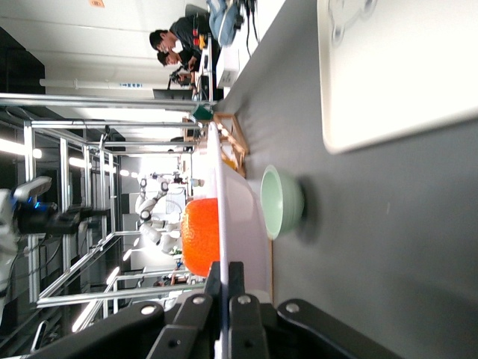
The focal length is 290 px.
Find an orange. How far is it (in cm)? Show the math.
Position in the image: (199, 222)
Edges: (199, 199), (201, 275)
Apparent span = √((201 − 199)² + (275 − 199)²) = 76 px
Physical span ≈ 5.7 cm
Depth = focal length × physical span / apparent span = 290 × 5.7 / 76 = 21.8 cm
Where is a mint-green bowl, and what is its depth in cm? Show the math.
Position in the image: (281, 191)
Edges: (282, 170), (282, 232)
Apparent span = 232 − 170 = 62 px
Physical span ≈ 11.3 cm
Depth = focal length × physical span / apparent span = 290 × 11.3 / 62 = 52.9 cm
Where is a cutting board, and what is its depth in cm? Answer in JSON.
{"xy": [399, 59], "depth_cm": 29.8}
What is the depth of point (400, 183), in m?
0.302
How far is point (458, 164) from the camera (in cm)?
23.9
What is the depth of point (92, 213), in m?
0.740
